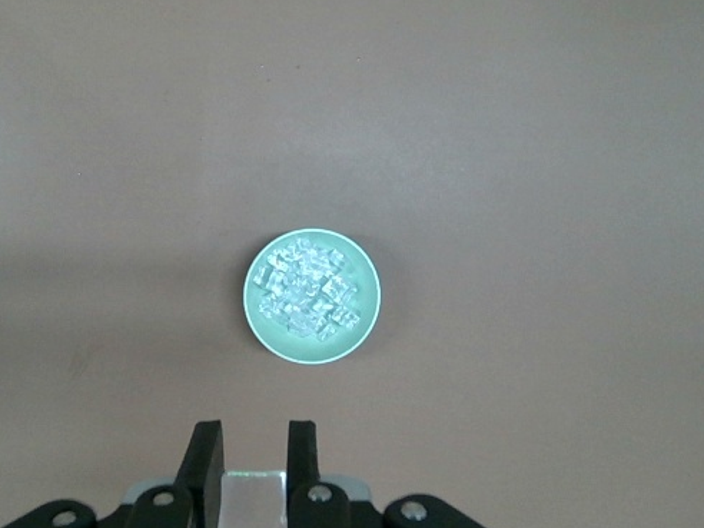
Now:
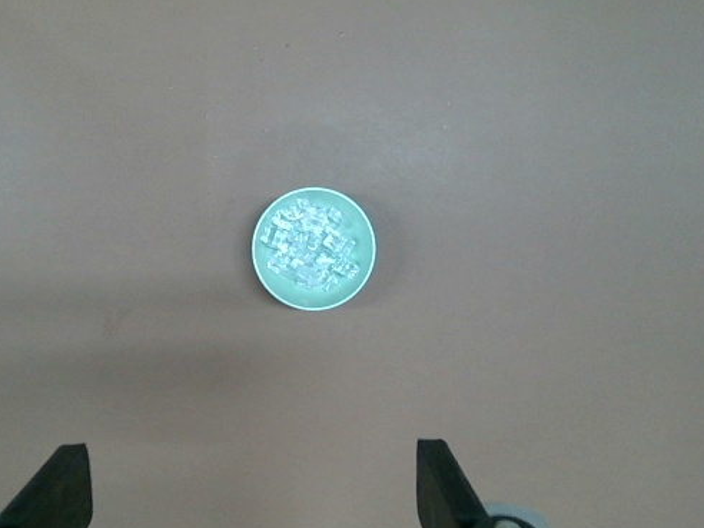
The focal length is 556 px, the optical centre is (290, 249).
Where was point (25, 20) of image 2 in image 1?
[4, 14]
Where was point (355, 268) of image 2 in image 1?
[355, 318]
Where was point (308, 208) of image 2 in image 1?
[308, 249]
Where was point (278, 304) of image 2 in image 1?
[267, 352]
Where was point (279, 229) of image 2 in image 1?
[275, 270]
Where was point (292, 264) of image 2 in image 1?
[286, 309]
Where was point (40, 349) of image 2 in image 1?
out of view
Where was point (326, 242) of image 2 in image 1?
[326, 288]
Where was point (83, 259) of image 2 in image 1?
[53, 286]
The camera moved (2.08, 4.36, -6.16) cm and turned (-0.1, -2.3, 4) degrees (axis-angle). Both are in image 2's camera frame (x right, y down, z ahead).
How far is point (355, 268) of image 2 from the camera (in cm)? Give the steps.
In image 1: (355, 318)
Lens distortion: small
Corrected for the turn = (355, 318) rotated by (0.1, 2.3, -4) degrees = (382, 312)
Disparity in y = 312 - 268 = 44 px
Pixels from centre = 312 - 249 = 63 px
Depth = (focal length * move down - pixels from centre * move ahead) / disparity = (556 * 4.36 - 63 * (-6.16)) / 44 = (2424.16 - (-388.08)) / 44 = 2812.24 / 44 = 63.9 cm
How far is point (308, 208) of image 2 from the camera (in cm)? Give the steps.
In image 1: (308, 249)
Lens distortion: small
Corrected for the turn = (308, 249) rotated by (0.1, 2.3, -4) degrees = (330, 246)
Disparity in y = 246 - 208 = 38 px
Pixels from centre = 246 - 249 = -3 px
Depth = (focal length * move down - pixels from centre * move ahead) / disparity = (556 * 4.36 - (-3) * (-6.16)) / 38 = (2424.16 - 18.48) / 38 = 2405.68 / 38 = 63.3 cm
